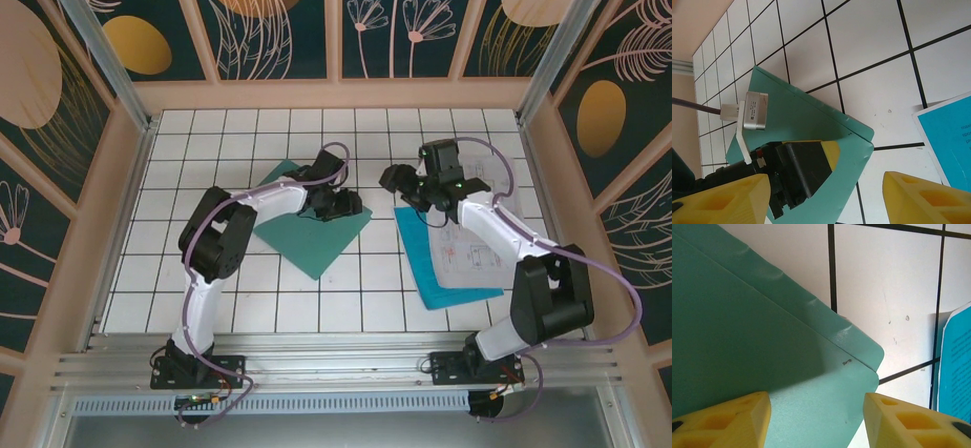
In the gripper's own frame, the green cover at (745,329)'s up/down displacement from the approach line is 3.6cm up.
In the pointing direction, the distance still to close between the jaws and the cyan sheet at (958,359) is 8.1cm.
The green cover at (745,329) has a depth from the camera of 8.3cm.
